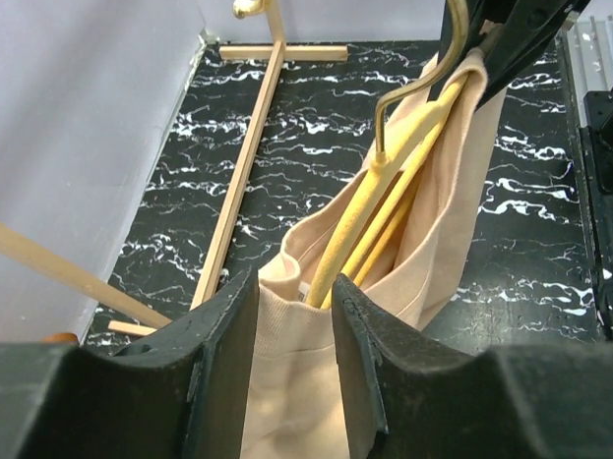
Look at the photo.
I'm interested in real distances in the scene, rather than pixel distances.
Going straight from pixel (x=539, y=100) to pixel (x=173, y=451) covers 0.77 meters.
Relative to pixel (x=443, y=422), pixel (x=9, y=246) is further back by 0.20 meters.
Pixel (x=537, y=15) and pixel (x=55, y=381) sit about 0.23 meters from each other.
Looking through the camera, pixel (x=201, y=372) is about 0.07 meters away.
